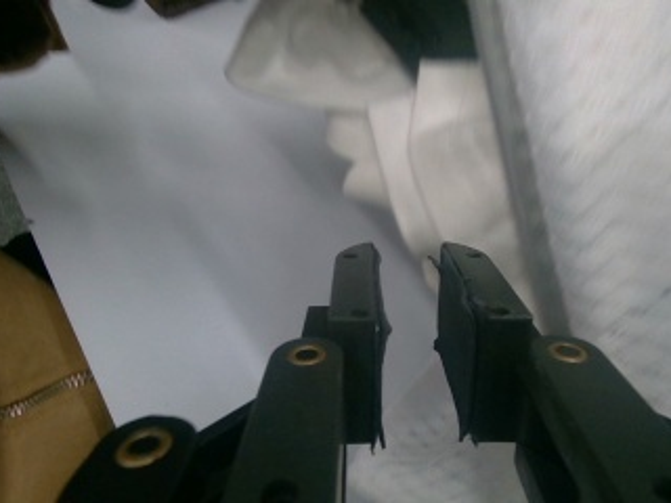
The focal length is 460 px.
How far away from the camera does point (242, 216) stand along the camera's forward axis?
9.50 inches

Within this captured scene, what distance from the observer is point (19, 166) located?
0.880 ft

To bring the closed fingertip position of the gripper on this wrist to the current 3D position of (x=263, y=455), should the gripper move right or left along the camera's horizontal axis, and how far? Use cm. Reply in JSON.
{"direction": "left", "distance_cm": 2.5}

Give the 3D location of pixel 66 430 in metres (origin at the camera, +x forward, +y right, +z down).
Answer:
(0.225, -0.128, 0.086)

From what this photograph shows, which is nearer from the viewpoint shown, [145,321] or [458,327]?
[458,327]

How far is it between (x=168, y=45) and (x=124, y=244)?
6.29 inches

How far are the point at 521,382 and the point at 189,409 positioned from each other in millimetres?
159

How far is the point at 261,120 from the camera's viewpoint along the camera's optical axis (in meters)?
0.276

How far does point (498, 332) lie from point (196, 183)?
0.215 m

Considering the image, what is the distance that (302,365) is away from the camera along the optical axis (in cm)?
6.8

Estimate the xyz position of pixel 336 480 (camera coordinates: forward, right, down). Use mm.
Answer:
(49, 0, 25)

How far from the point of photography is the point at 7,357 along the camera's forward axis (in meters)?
0.251

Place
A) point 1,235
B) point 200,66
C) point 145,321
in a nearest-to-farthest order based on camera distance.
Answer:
point 145,321
point 200,66
point 1,235

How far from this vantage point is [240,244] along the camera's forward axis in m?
0.233

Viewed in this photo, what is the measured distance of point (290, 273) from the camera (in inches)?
8.74

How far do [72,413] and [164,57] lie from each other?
22.5 centimetres

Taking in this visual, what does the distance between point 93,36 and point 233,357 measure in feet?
0.858

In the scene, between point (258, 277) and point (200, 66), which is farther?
point (200, 66)

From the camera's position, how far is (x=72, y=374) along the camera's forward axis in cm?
24.2

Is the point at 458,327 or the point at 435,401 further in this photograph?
the point at 435,401

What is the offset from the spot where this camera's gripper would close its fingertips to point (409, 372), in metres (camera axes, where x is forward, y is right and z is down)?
(0.082, 0.015, 0.043)

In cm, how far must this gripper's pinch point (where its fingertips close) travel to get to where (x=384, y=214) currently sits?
12.7

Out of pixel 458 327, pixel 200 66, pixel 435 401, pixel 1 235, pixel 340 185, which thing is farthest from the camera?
pixel 1 235

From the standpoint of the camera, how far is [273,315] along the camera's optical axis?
8.35 inches

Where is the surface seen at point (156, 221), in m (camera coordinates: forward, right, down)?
(0.244, -0.093, -0.016)

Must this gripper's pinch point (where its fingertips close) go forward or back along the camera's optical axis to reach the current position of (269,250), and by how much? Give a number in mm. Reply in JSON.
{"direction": "forward", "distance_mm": 118}
